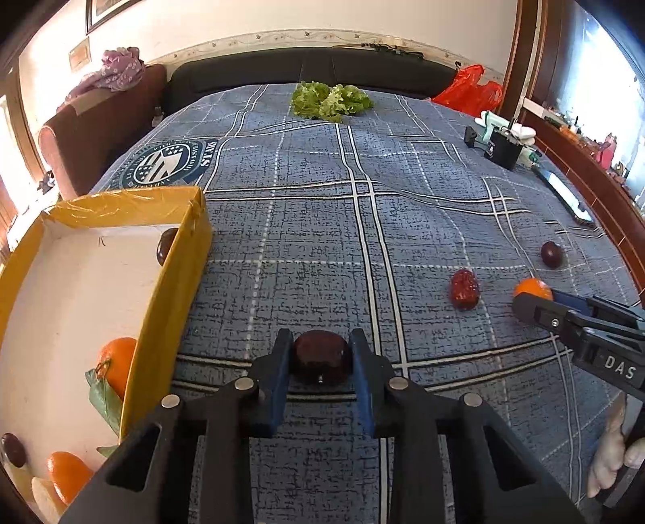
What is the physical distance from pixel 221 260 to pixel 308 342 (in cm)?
9.0

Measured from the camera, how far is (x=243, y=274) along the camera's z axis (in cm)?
15.4

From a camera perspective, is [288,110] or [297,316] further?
[288,110]

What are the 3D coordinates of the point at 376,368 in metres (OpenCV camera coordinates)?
(0.021, 0.037, 0.087)

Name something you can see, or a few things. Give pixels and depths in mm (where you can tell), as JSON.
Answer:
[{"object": "dark plum", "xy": [321, 360], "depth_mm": 102}, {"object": "yellow box", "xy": [173, 282], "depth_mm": 113}, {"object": "dark fruit", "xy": [165, 250]}, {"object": "orange", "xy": [531, 287], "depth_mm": 123}]

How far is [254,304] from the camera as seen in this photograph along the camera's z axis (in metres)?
0.14

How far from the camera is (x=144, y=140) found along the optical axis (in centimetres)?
28.9

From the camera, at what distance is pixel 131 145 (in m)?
0.86

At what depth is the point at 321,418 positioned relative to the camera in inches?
4.12

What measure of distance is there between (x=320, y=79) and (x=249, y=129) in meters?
1.12

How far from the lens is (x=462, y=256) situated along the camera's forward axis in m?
0.17

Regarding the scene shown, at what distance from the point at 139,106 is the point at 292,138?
138.7 cm

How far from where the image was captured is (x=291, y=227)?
0.18 meters

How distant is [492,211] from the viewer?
209 millimetres

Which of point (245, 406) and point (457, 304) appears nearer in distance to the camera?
point (245, 406)

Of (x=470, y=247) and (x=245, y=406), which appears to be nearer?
(x=245, y=406)

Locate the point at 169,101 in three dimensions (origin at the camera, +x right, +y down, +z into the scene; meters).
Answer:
(-0.912, -1.021, 1.019)

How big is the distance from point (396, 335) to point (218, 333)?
0.10m
